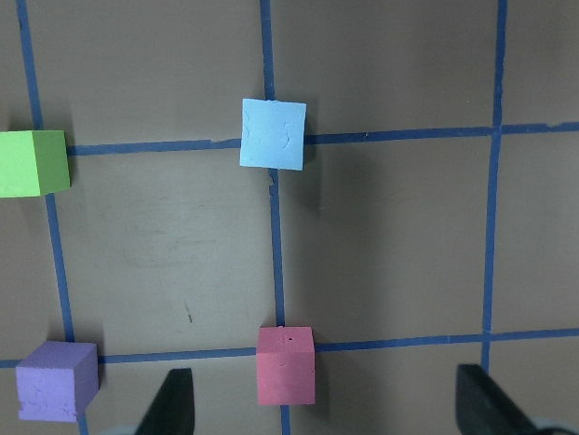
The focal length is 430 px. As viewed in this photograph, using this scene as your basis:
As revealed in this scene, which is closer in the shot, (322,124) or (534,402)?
(322,124)

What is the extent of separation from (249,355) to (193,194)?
196 mm

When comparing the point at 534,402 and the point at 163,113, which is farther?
the point at 534,402

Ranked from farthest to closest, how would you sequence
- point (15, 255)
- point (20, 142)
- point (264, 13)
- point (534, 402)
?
point (534, 402) > point (15, 255) > point (264, 13) > point (20, 142)

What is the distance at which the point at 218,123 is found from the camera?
0.449 metres

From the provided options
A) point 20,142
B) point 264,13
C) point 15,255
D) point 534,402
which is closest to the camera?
point 20,142

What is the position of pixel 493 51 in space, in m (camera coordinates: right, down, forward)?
(0.210, -0.170, 0.441)

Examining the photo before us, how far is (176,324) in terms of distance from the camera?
0.489 metres

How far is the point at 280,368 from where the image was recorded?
44.0 centimetres

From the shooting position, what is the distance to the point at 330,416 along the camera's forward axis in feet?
1.690

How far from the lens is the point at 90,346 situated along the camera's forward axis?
482 mm

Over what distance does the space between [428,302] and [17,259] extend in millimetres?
460

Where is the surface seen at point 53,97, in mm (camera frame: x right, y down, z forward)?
(-242, -123, 440)

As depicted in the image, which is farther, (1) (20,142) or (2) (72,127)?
(2) (72,127)

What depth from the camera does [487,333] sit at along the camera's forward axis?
0.500m

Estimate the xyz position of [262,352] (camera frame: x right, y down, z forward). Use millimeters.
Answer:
(-27, 138, 440)

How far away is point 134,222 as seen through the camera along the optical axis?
467mm

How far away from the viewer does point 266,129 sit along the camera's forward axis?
0.395m

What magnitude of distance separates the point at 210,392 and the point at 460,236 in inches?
13.34

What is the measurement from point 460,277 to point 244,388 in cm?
28.1

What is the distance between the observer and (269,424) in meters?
0.516

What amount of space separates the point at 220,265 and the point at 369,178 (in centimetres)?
18.9

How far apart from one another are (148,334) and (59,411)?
11.2cm
